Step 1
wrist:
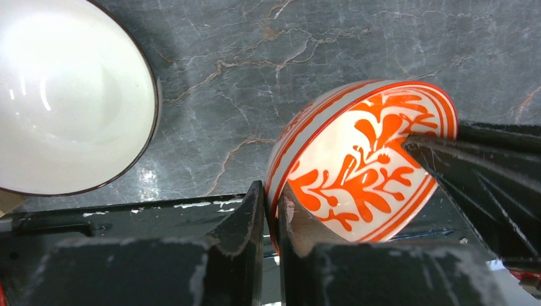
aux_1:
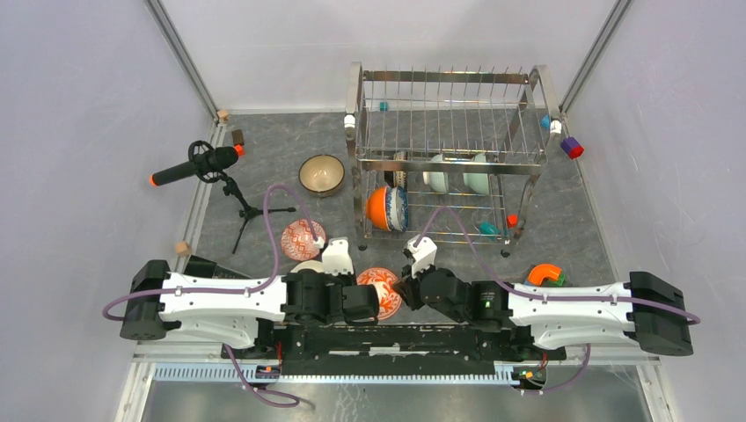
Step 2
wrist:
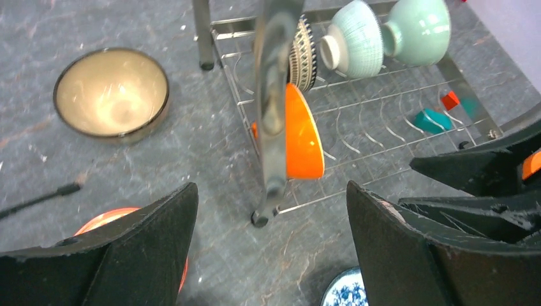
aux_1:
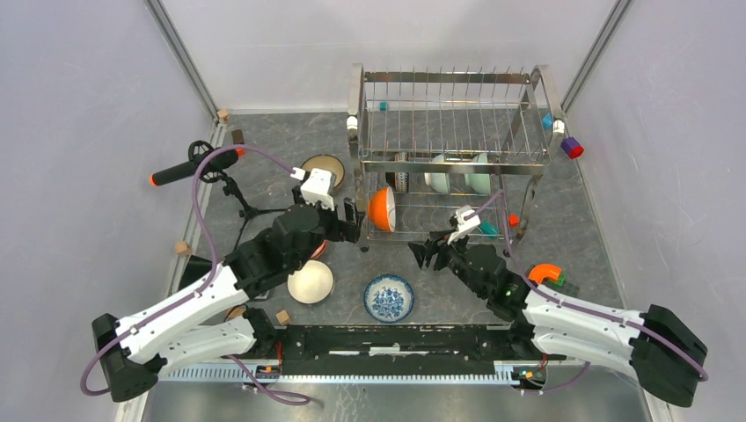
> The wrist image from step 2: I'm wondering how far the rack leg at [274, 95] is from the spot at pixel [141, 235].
4.5 in
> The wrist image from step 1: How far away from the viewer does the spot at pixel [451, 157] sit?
5.6 in
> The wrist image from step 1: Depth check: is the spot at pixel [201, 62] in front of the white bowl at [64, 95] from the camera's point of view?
no
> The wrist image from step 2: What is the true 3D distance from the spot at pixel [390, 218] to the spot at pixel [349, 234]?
12.3 in
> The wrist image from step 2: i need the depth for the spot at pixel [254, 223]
14.3 in
